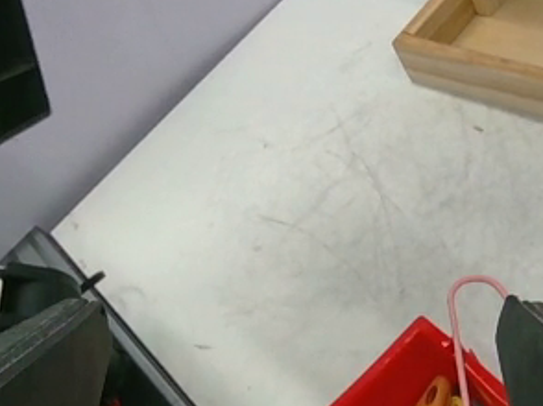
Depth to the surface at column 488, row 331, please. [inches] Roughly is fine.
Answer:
21 in
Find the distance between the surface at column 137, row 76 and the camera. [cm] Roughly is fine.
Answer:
89 cm
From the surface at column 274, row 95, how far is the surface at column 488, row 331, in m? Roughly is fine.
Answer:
0.40 m
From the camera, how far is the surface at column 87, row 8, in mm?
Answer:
821 mm
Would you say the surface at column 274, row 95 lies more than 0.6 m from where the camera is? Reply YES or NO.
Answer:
YES
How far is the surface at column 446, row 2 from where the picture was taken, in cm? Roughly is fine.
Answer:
70 cm
